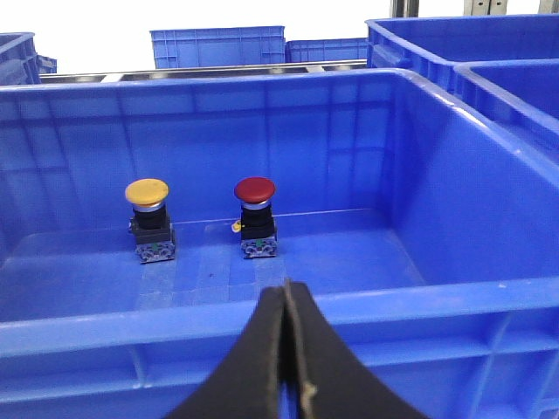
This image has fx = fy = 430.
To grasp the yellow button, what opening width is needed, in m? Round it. 0.04 m
